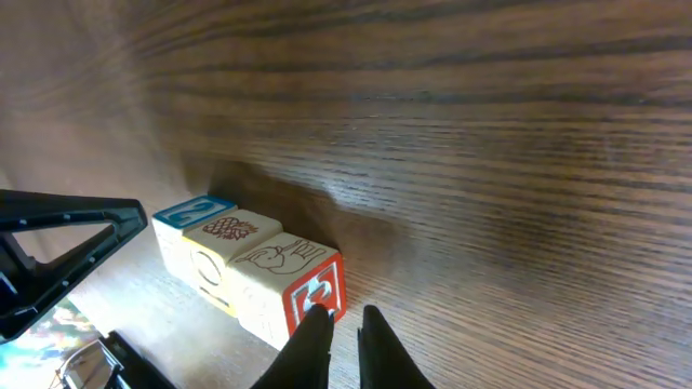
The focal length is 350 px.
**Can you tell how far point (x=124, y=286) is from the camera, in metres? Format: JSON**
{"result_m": 0.373}

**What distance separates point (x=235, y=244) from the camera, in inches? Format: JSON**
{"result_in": 5.2}

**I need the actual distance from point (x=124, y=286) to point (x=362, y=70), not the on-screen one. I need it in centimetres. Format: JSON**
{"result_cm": 38.8}

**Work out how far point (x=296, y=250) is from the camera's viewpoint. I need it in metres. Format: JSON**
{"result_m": 0.129}

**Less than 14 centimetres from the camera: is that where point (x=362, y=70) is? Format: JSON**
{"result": true}

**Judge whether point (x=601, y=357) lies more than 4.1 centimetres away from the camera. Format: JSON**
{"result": true}

